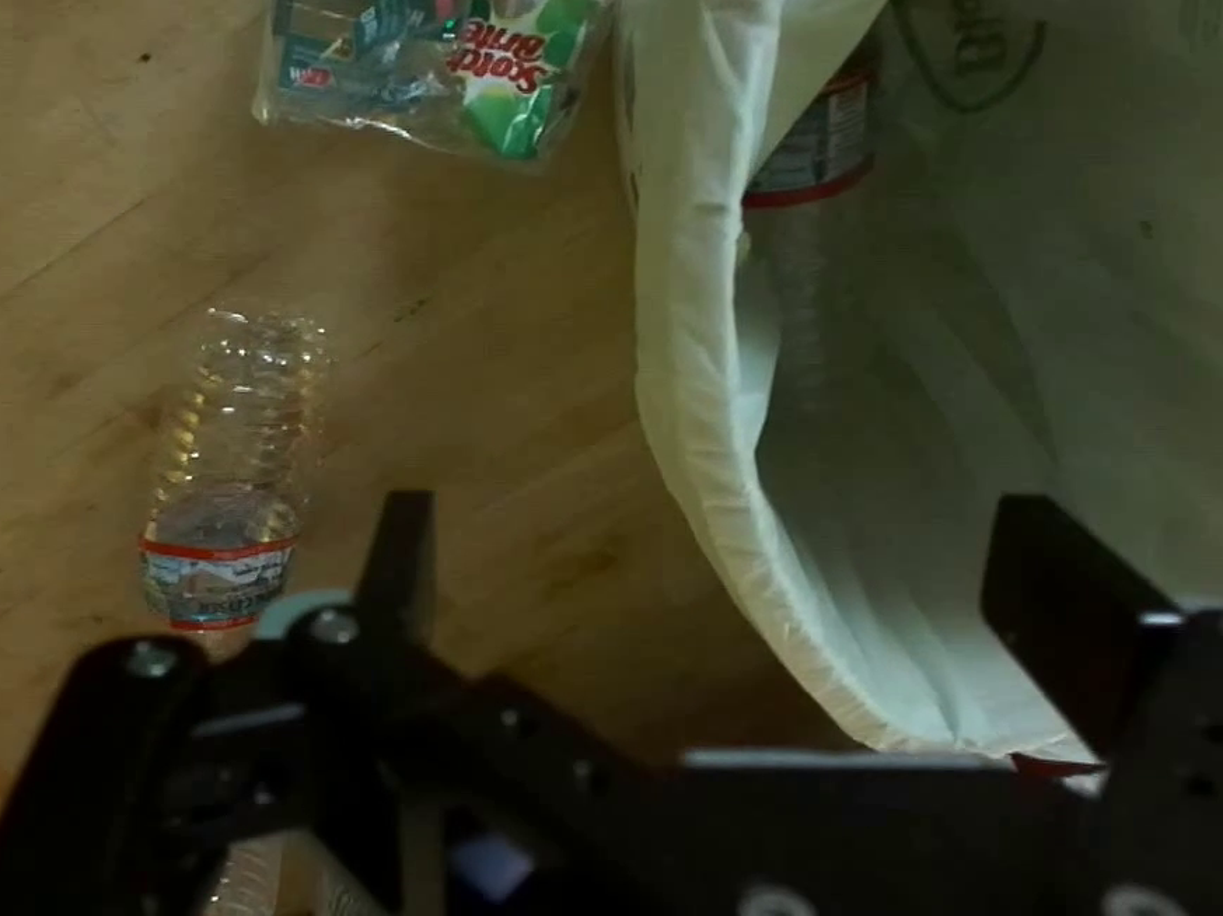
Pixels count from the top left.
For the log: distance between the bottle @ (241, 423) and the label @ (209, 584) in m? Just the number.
0.086

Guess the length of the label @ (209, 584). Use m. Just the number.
0.066

